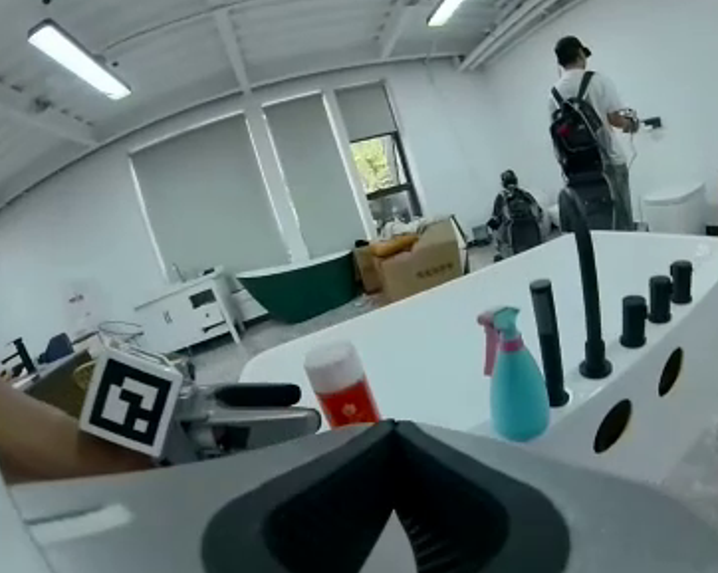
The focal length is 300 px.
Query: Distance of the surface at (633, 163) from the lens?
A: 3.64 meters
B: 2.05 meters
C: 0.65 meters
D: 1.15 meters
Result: B
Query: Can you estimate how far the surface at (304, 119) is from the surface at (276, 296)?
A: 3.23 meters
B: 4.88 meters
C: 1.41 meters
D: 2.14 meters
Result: D
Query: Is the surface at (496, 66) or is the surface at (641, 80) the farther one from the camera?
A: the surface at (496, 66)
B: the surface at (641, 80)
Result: A
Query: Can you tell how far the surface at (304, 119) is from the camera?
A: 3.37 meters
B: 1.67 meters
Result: A
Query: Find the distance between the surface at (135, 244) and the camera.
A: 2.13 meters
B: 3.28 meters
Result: B
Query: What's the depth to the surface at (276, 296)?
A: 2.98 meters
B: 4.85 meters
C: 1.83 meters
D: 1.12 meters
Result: A
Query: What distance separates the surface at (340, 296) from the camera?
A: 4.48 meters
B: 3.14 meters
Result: B
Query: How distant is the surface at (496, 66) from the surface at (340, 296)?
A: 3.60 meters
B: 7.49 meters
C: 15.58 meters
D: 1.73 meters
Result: A
